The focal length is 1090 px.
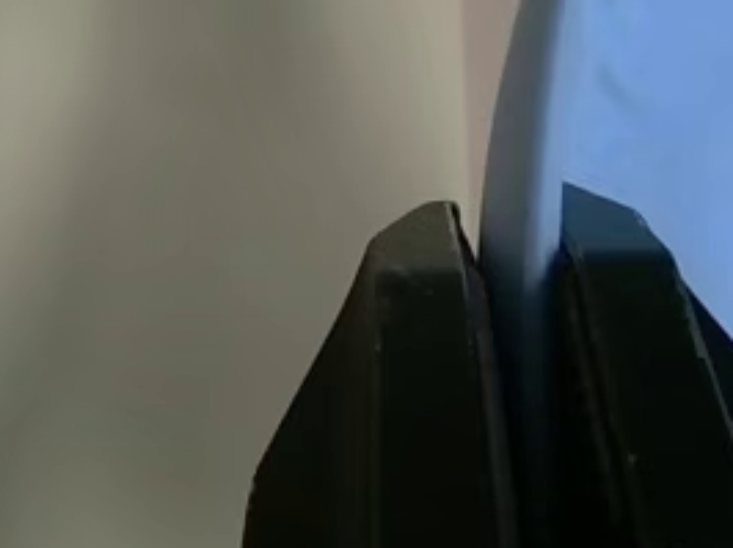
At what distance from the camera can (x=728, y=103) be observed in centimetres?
13.2

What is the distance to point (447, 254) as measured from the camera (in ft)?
0.258

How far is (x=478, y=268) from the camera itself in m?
0.080

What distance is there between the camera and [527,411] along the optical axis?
0.074 meters

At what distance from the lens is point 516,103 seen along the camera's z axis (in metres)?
0.082

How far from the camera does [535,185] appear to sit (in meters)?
0.078

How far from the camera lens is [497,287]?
0.079m
